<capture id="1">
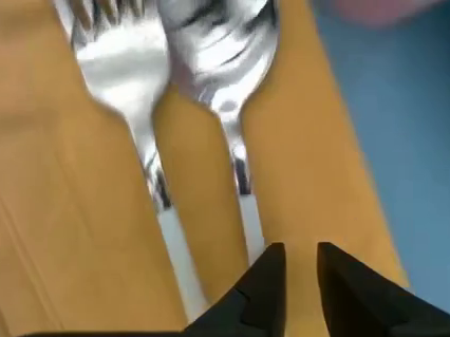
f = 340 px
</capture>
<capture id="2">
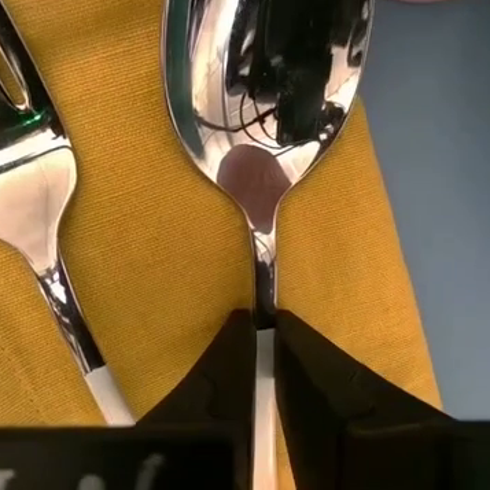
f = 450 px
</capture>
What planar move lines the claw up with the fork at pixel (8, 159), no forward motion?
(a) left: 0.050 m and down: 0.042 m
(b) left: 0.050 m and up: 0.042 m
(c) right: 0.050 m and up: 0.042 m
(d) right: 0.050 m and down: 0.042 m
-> b
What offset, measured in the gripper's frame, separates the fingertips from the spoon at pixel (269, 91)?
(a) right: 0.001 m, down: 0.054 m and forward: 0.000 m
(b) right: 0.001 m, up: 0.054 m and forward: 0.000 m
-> b
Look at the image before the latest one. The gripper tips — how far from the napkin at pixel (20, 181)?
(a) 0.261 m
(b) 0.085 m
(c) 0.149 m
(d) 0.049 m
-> b
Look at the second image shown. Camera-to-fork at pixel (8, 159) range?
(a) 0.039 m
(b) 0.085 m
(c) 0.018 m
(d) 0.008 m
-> b
